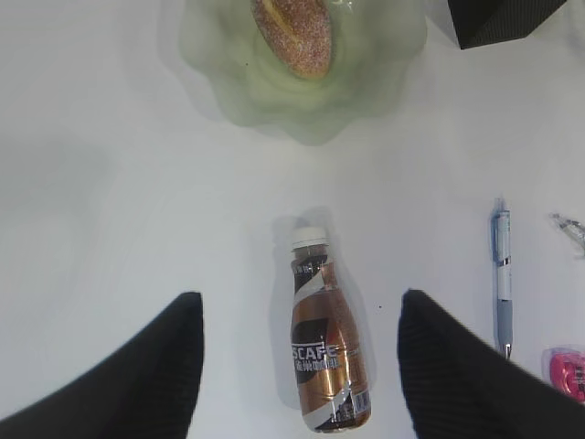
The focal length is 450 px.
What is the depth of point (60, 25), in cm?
44.7
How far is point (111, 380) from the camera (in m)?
0.076
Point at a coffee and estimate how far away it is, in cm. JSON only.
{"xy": [328, 343], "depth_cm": 36.1}
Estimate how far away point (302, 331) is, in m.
0.370
